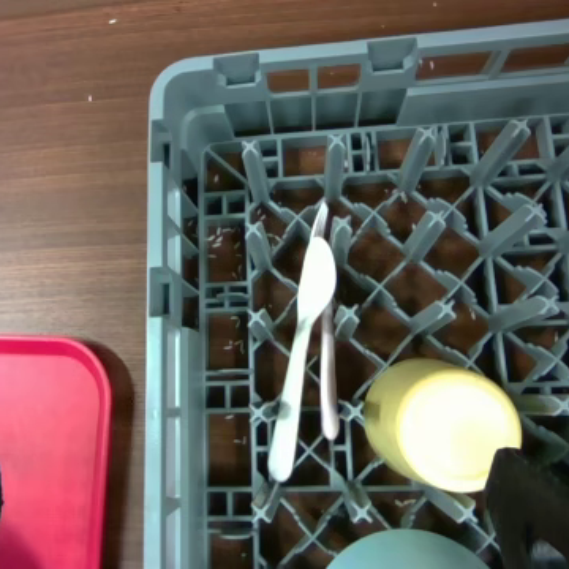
**Question:** Is the closest approach of the TCP's axis to the cup at x=440, y=411 within 5 cm? (Y/N)
**Answer:** N

**Question:** How far to go forward till I'm level with the cup at x=440, y=411, in centimetres? Tell me briefly.
**Answer:** Around 12.3 cm to go.

